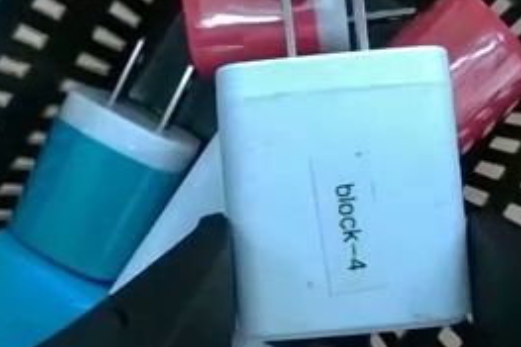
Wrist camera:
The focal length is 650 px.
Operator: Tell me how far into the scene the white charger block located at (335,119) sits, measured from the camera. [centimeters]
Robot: 10.9 cm
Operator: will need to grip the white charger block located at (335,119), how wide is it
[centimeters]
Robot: 3.9 cm
